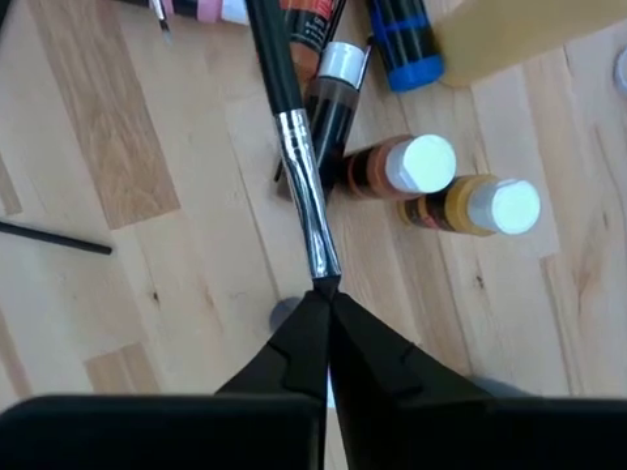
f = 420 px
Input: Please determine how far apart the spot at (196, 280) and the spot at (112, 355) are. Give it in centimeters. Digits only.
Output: 7.2
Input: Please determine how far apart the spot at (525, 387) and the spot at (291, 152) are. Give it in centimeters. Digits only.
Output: 33.1
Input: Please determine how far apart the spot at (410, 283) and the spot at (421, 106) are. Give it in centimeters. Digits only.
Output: 12.6
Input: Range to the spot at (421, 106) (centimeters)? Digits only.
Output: 30.2
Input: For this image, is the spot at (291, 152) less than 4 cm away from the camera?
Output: no
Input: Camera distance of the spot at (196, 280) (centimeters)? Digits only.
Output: 27.3
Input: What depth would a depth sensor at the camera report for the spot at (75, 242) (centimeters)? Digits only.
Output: 24.9
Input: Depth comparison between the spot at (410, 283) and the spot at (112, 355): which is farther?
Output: spot at (410, 283)
